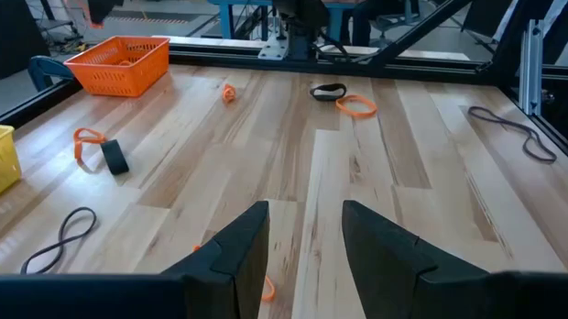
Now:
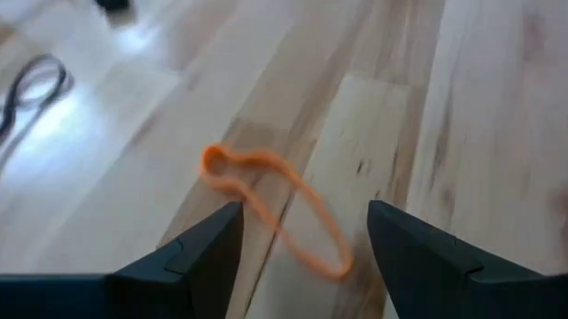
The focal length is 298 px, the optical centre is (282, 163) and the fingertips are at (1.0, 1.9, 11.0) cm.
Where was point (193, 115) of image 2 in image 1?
[181, 232]
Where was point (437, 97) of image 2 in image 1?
[311, 207]
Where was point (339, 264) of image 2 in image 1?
[269, 291]
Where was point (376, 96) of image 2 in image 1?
[281, 209]
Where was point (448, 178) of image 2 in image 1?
[318, 245]
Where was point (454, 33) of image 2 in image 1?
[318, 171]
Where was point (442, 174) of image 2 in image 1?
[315, 244]
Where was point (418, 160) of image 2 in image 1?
[303, 239]
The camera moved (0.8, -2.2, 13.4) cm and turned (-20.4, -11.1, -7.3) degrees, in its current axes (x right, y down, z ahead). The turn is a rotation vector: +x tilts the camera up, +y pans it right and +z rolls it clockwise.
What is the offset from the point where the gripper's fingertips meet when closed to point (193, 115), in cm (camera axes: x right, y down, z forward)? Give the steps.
Same point in image 1: (181, 232)
Lens distortion: small
Corrected for the turn = (181, 232) rotated by (20.4, 11.1, 7.3) degrees = (242, 115)
Shift in x = 242 - 193 = 49 px
Pixels from centre = 242 - 282 = -40 px
Depth = (focal length * move right - pixels from centre * move ahead) / shift = (298 * 0.8 - (-40) * 13.4) / 49 = (238.4 - (-536)) / 49 = 774.4 / 49 = 15.8 cm
Right of the camera = (x - centre x) * depth / focal length = (193 - 282) * 15.8 / 298 = -4.7 cm
Down from the camera = (y - centre y) * depth / focal length = (115 - 163) * 15.8 / 298 = -2.5 cm
Offset = (right, down, depth) - fingertips = (-4.7, -2.5, 15.8) - (1.0, 1.9, 11.0) = (-5.7, -4.4, 4.8) cm
Is that point where the fingertips would close? no
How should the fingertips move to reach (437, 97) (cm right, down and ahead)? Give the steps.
Same point in image 1: (311, 207)
Lens distortion: small
Corrected for the turn = (311, 207) rotated by (20.4, 11.1, 7.3) degrees = (373, 107)
Shift in x = 373 - 437 = -64 px
Pixels from centre = 373 - 282 = 91 px
Depth = (focal length * move right - pixels from centre * move ahead) / shift = (298 * 0.8 - 91 * 13.4) / (-64) = (238.4 - 1219.4) / (-64) = -981 / (-64) = 15.3 cm
Right of the camera = (x - centre x) * depth / focal length = (437 - 282) * 15.3 / 298 = 8.0 cm
Down from the camera = (y - centre y) * depth / focal length = (97 - 163) * 15.3 / 298 = -3.4 cm
Offset = (right, down, depth) - fingertips = (8.0, -3.4, 15.3) - (1.0, 1.9, 11.0) = (7.0, -5.3, 4.3) cm
Is that point where the fingertips would close? no
